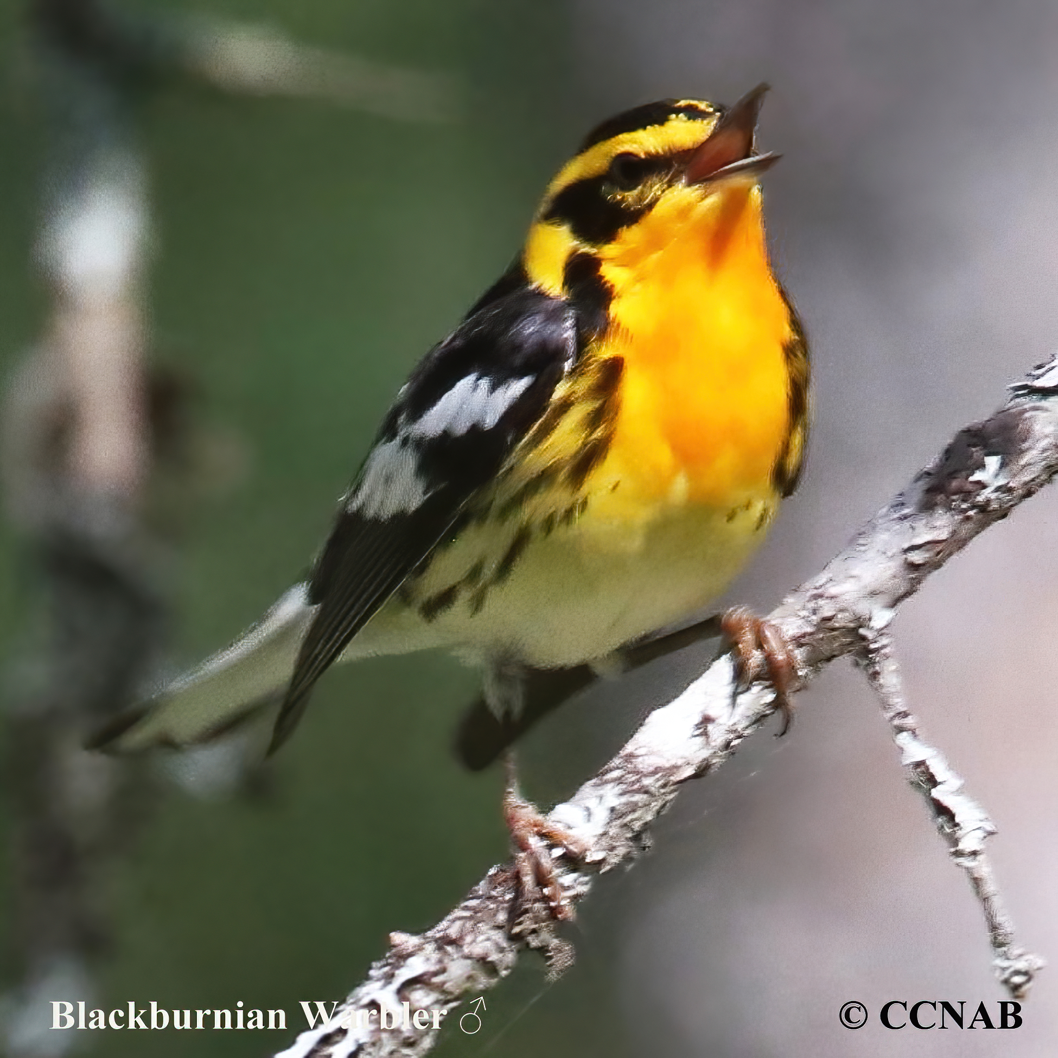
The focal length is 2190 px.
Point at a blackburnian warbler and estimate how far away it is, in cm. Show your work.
Location: (558, 440)
Edge pixels: (277, 741), (769, 154)
Span in pixels = √((769 − 277)² + (741 − 154)²) = 766 px
True span ≈ 9.3 cm
Depth = focal length × true span / span in pixels = 2190 × 9.3 / 766 = 26.6 cm
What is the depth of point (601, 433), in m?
0.258
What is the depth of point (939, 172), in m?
0.312
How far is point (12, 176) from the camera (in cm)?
36.6
